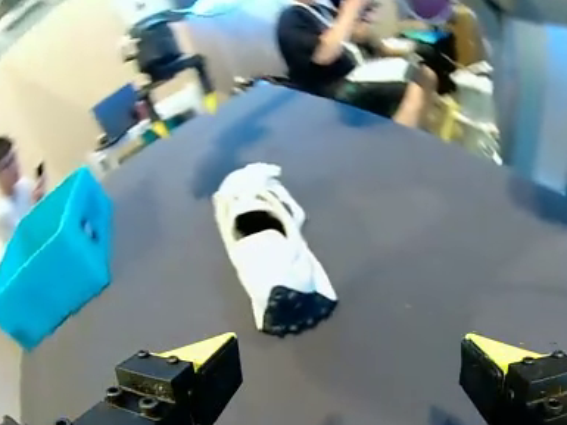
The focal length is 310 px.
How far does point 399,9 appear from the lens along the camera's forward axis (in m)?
2.220

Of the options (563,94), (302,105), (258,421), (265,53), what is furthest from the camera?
(265,53)

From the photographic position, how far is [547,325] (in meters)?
0.205

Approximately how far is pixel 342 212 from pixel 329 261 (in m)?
0.088

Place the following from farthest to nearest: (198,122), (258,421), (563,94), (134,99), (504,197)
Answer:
(134,99)
(198,122)
(563,94)
(504,197)
(258,421)

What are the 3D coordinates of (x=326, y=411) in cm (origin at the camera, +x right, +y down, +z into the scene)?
(3.0, 18.0, 24.1)

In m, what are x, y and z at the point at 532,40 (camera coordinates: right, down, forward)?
(0.480, -0.370, 0.411)

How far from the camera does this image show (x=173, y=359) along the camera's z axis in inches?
3.12

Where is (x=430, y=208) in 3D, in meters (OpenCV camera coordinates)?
(0.194, -0.007, 0.380)

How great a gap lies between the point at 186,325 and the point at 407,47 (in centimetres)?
205.8

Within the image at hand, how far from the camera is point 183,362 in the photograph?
0.079 metres

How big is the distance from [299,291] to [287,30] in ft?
4.622

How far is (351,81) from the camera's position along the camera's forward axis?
4.358 ft

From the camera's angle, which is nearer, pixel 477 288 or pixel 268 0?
pixel 477 288

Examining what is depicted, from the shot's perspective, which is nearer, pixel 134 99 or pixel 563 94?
pixel 563 94

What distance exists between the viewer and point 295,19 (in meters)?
1.302

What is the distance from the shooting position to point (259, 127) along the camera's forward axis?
788 millimetres

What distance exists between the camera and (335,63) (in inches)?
55.42

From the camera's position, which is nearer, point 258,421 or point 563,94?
point 258,421

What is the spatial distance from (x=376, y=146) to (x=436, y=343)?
380 millimetres

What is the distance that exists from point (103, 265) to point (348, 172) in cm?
49.2

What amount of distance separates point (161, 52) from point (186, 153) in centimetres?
41.8

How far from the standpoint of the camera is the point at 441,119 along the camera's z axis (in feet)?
5.763
